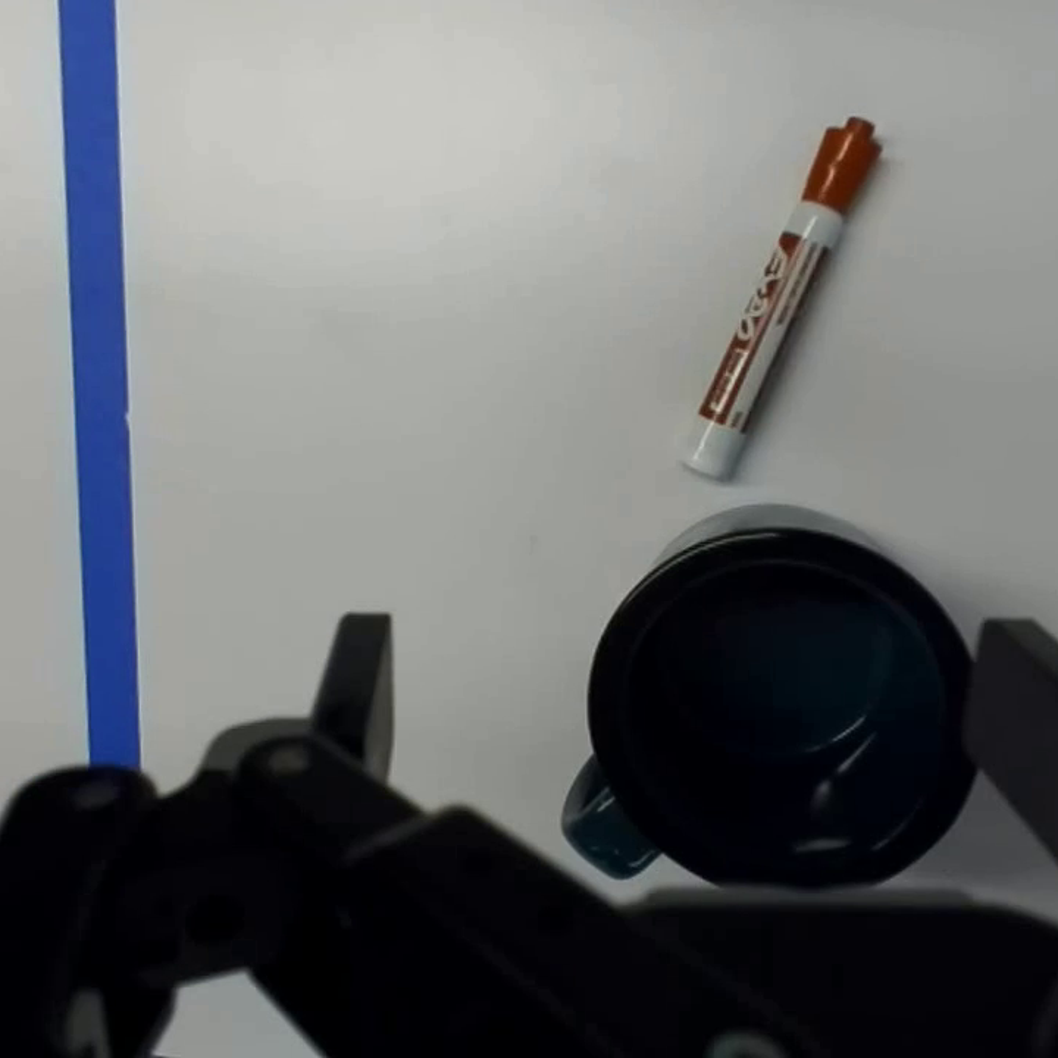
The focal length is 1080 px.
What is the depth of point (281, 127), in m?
0.395
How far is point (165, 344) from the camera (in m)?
0.419
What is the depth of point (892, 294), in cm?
35.6
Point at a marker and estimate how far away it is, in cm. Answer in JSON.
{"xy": [767, 307], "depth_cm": 35.4}
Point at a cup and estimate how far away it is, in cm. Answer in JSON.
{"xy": [785, 707], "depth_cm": 33.3}
